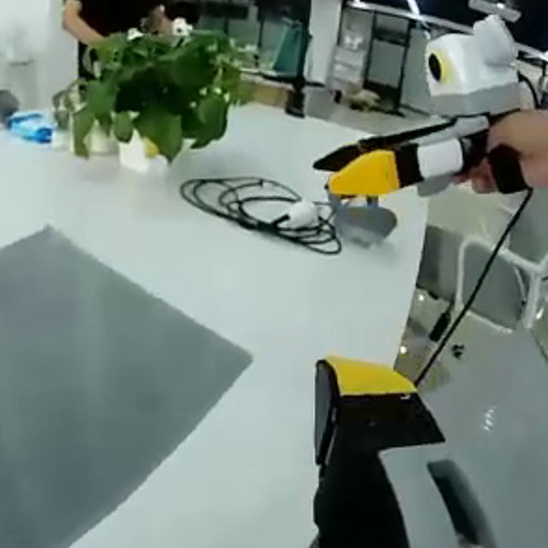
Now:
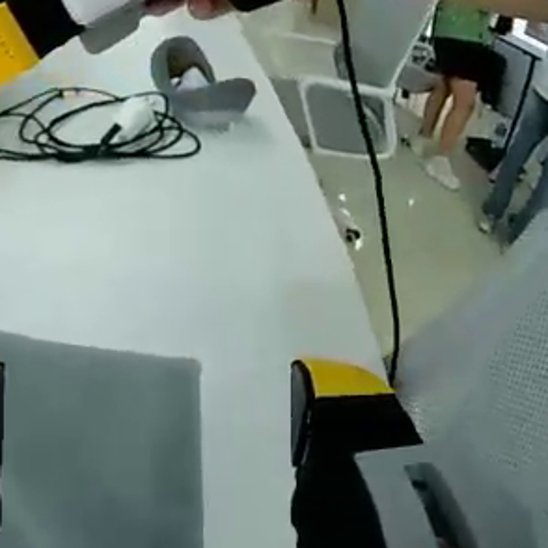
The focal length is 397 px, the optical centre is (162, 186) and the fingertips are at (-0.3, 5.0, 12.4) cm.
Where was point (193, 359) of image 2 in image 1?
[247, 351]
